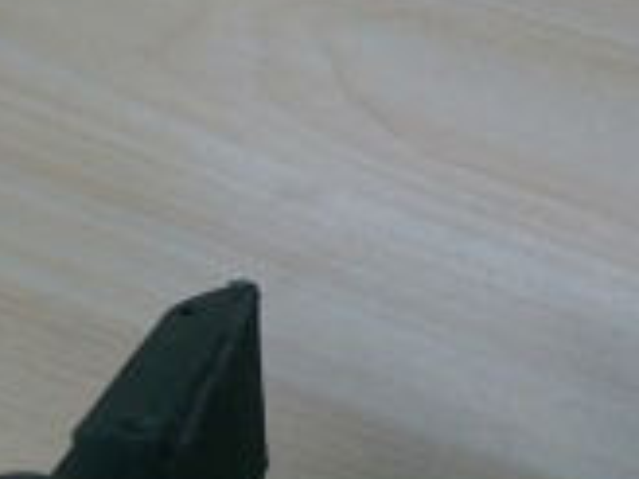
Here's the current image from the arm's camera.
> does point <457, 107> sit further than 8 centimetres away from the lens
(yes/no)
Yes.
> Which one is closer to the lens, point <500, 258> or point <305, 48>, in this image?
point <500, 258>
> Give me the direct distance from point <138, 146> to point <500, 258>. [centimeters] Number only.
6.7
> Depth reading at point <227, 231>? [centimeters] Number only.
14.6
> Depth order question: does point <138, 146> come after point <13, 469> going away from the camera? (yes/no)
Yes.
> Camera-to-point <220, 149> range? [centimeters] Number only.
15.5
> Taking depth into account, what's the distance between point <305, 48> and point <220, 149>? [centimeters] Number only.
2.7
